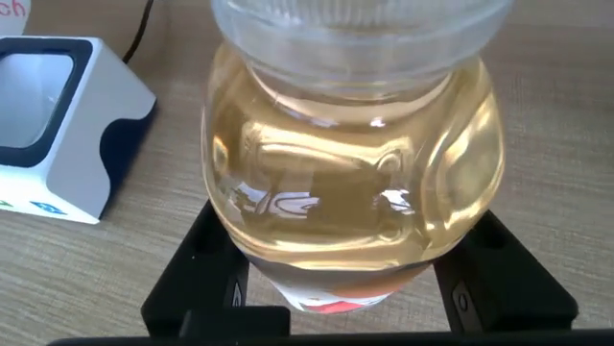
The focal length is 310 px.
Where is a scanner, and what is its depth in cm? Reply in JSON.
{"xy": [58, 135], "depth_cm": 18.1}
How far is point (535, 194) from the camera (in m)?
0.193
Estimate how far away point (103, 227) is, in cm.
21.6
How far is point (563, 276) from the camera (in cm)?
17.2
